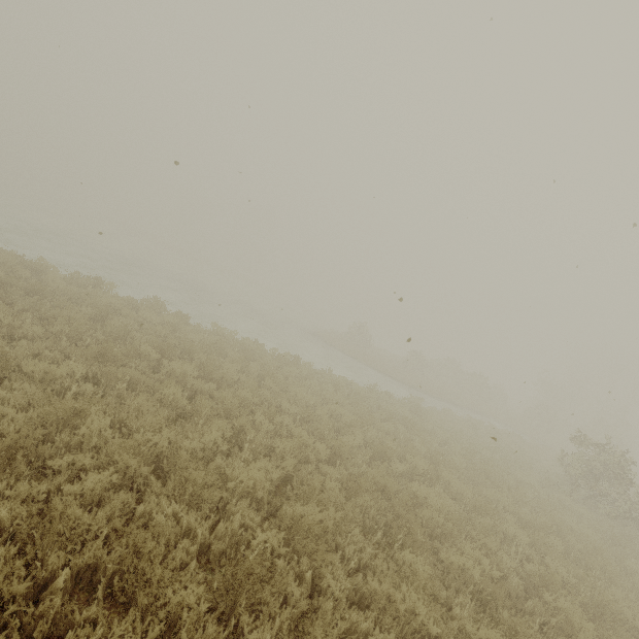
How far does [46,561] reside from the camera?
3043 mm

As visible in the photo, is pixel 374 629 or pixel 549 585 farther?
pixel 549 585

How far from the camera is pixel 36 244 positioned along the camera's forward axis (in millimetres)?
17623

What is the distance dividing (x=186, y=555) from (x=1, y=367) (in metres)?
4.78

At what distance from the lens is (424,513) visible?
6347mm

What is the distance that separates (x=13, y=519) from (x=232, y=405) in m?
4.18

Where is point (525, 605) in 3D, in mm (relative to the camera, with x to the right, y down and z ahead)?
(3348, 4666, 5325)

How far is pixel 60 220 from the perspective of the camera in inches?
1342

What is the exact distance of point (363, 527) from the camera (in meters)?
5.92

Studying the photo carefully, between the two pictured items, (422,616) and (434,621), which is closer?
(422,616)

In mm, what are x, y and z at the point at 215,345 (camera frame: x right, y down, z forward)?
(-3714, 961, 11824)

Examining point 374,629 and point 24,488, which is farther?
point 374,629

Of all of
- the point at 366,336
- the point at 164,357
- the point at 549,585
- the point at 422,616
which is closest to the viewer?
the point at 422,616

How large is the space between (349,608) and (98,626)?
2.95m

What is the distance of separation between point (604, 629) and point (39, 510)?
8.35 m

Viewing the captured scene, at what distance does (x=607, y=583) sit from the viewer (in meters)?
7.29

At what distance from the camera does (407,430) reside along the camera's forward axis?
41.4 feet

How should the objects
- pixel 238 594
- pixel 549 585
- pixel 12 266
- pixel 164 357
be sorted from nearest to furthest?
pixel 238 594 < pixel 549 585 < pixel 164 357 < pixel 12 266

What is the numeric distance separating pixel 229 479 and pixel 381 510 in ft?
10.1

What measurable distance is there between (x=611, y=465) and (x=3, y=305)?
775 inches

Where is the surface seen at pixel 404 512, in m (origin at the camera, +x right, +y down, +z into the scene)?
(1.56, 3.56, 6.03)
